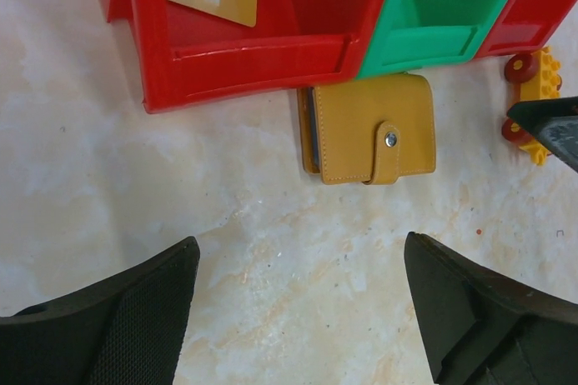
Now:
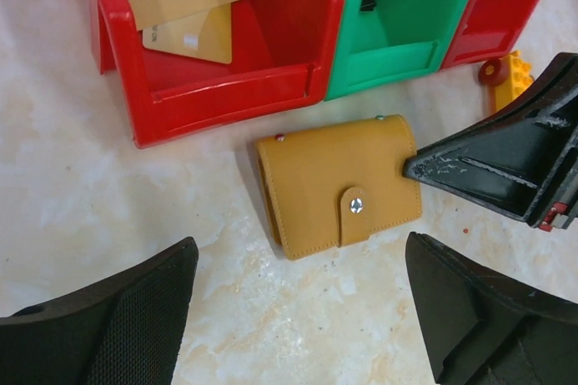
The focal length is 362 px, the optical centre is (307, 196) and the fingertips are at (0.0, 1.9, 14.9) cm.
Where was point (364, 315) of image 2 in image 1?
[373, 313]
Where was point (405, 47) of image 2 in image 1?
[445, 29]
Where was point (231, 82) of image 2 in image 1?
[260, 46]
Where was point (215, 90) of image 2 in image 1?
[242, 53]
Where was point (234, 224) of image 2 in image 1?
[246, 208]
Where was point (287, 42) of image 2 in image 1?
[320, 8]
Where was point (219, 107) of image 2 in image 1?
[244, 74]
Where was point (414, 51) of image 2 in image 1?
[453, 34]
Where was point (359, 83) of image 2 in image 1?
[393, 64]
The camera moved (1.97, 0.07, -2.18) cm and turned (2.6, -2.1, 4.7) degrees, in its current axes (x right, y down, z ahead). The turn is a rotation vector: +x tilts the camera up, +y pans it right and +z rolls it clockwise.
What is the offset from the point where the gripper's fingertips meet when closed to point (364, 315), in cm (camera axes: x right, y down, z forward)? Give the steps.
In image 1: (373, 313)
Lens distortion: small
With the camera's turn undone = (373, 313) rotated by (-2.6, 2.1, -4.7) degrees = (398, 326)
Shift in x = 398 - 364 = 34 px
Pixels from centre = 398 - 307 = 91 px
Depth = (focal length * move right - pixels from centre * move ahead) / shift = (362 * 1.97 - 91 * (-2.18)) / 34 = (713.14 - (-198.38)) / 34 = 911.52 / 34 = 26.8 cm
Right of the camera = (x - centre x) * depth / focal length = (364 - 307) * 26.8 / 362 = 4.2 cm
Down from the camera = (y - centre y) * depth / focal length = (315 - 196) * 26.8 / 362 = 8.8 cm
From the fingertips = (right, down, depth) - fingertips = (4.2, 8.8, 26.8) - (0.0, 1.9, 14.9) = (4.2, 6.9, 11.9) cm
Between the fingers? no
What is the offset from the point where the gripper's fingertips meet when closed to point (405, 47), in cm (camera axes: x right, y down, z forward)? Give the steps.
In image 1: (445, 29)
Lens distortion: small
With the camera's turn undone = (445, 29) rotated by (-2.6, 2.1, -4.7) degrees = (444, 35)
Shift in x = 444 - 405 = 39 px
Pixels from centre = 444 - 307 = 137 px
Depth = (focal length * move right - pixels from centre * move ahead) / shift = (362 * 1.97 - 137 * (-2.18)) / 39 = (713.14 - (-298.66)) / 39 = 1011.8 / 39 = 25.9 cm
Right of the camera ≈ 7.1 cm
Down from the camera ≈ -10.8 cm
From the fingertips = (right, down, depth) - fingertips = (7.1, -10.8, 25.9) - (0.0, 1.9, 14.9) = (7.1, -12.7, 11.0) cm
Between the fingers? no
